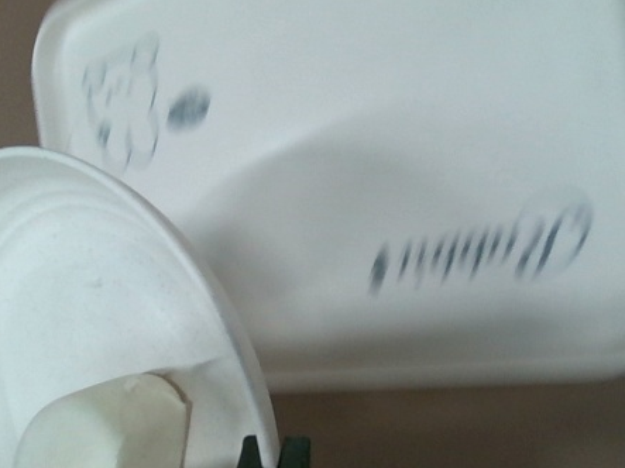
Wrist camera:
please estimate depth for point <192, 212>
28.6 cm
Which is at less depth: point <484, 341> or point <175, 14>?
point <484, 341>
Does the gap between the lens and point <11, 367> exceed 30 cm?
no
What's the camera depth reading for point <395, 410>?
23.4 cm
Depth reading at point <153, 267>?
19.8 cm
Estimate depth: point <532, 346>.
20.5 cm
